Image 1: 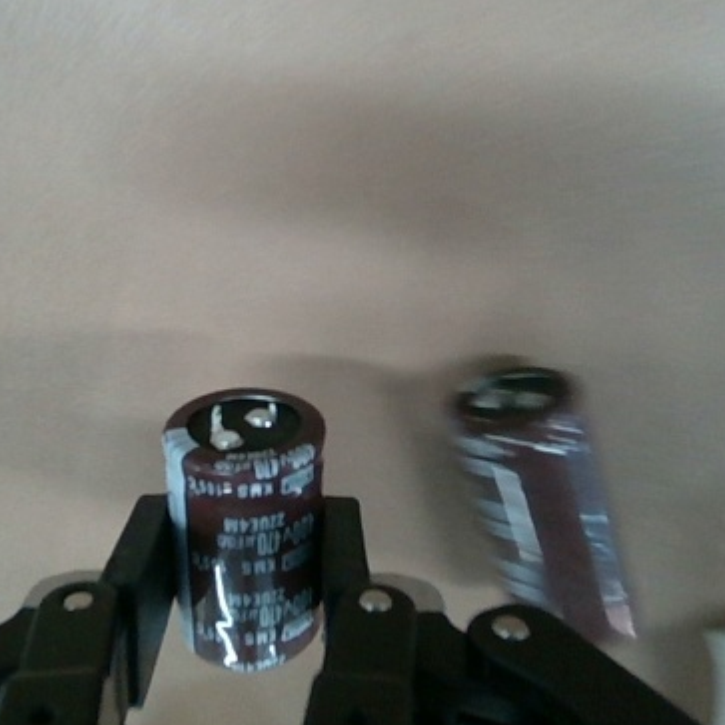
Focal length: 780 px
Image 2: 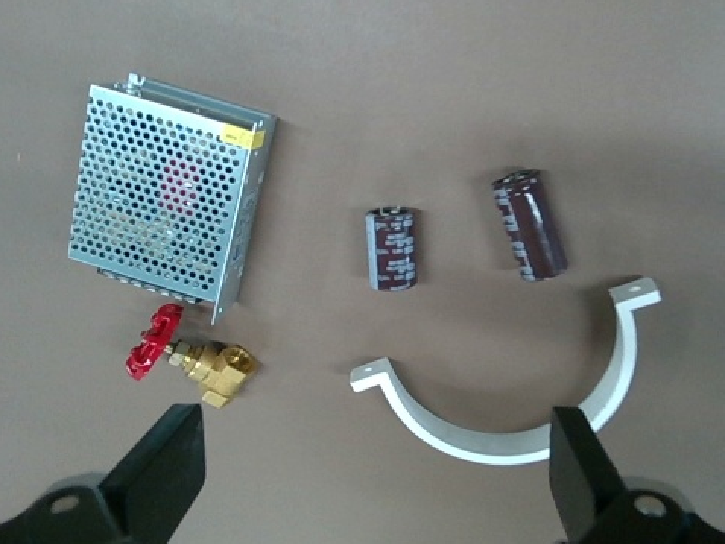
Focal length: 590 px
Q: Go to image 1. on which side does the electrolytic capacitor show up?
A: Left.
